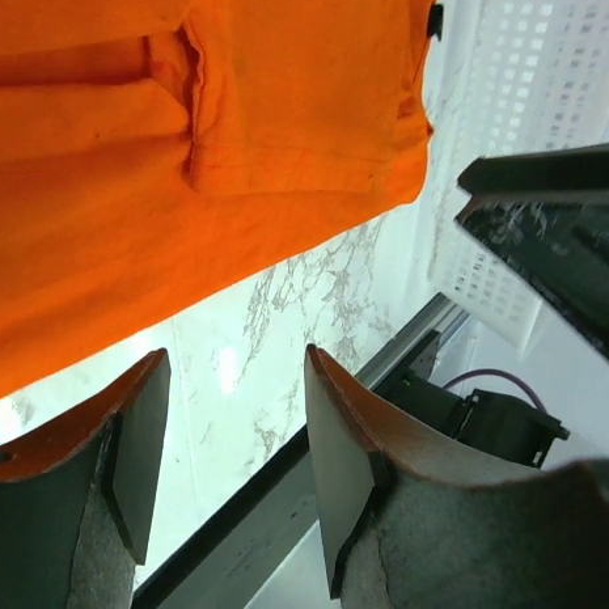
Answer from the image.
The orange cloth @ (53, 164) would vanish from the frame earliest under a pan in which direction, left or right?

right

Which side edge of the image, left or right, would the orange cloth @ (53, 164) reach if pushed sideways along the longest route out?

right

